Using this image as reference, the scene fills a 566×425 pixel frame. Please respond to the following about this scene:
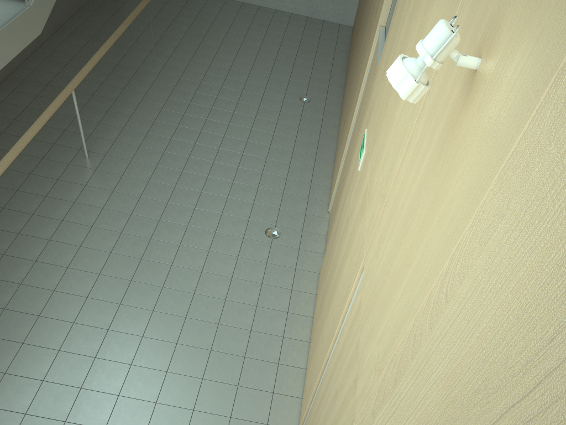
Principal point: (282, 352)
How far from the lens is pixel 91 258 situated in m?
4.84

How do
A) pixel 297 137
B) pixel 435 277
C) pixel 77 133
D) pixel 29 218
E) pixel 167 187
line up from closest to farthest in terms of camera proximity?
pixel 435 277 → pixel 29 218 → pixel 167 187 → pixel 77 133 → pixel 297 137

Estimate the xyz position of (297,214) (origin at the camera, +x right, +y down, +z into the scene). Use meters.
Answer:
(0.17, -1.69, 5.71)

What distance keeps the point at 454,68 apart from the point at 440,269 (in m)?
0.70

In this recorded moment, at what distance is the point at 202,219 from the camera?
5.41 meters

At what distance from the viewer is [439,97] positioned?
1525 millimetres

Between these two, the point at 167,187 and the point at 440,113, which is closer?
the point at 440,113

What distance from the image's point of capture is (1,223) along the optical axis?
495 cm

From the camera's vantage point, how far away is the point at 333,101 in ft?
24.4

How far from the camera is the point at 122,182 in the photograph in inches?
220

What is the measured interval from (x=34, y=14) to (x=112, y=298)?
2708 mm

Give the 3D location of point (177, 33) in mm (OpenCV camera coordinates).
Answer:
(-1802, -5465, 8035)

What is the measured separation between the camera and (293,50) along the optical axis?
828cm

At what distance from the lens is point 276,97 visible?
7.26m

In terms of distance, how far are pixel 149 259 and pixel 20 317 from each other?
135cm

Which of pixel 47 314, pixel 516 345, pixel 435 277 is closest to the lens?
pixel 516 345

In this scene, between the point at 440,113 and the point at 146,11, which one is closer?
the point at 440,113

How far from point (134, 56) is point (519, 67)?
26.6ft

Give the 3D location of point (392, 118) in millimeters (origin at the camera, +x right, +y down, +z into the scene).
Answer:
(553, -1187, 2380)

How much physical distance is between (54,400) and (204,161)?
369 cm

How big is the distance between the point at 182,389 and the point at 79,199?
2.78m

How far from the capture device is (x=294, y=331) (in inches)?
184

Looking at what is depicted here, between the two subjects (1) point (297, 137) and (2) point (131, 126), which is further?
(1) point (297, 137)
